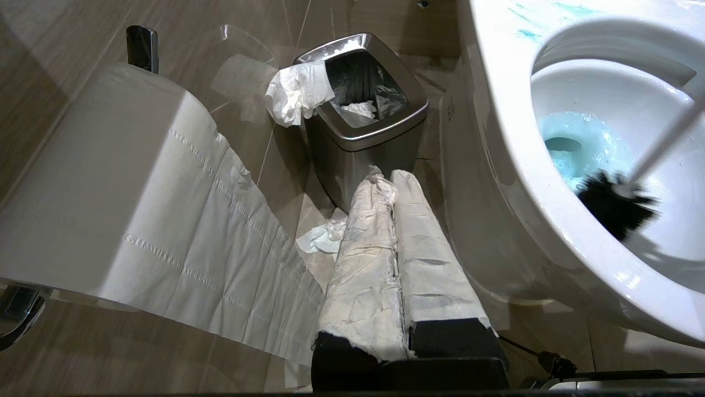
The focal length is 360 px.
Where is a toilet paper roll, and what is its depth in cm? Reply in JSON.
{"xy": [110, 182], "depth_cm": 14.6}
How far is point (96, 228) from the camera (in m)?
0.139
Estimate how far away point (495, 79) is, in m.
0.439
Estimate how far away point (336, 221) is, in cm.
82.4
